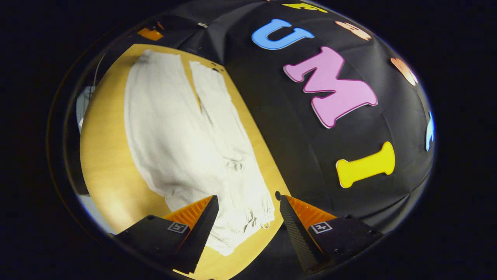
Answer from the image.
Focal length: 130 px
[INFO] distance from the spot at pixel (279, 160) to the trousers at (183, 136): 48.5 cm
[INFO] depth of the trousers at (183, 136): 29.0 cm
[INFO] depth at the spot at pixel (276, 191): 53.8 cm
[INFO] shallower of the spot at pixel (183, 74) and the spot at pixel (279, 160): the spot at pixel (183, 74)
